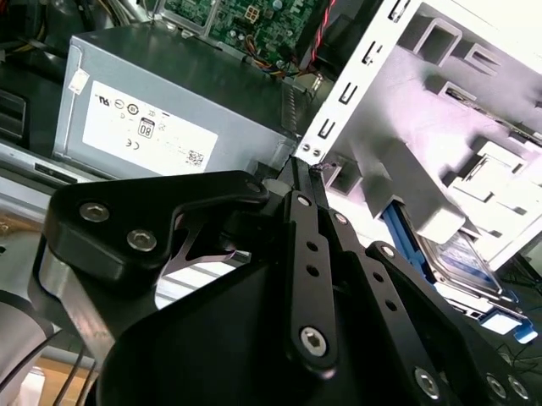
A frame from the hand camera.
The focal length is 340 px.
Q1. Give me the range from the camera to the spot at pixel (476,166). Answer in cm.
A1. Approximately 36.3 centimetres.

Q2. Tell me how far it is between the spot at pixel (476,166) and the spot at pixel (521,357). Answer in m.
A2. ~2.102 metres

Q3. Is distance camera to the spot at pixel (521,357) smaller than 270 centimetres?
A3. yes

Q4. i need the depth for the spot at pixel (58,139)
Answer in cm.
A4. Around 21.1 centimetres.

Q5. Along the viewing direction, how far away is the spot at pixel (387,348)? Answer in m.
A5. 0.070 metres, roughly.

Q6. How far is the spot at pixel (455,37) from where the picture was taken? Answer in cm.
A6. Its depth is about 27.6 centimetres.

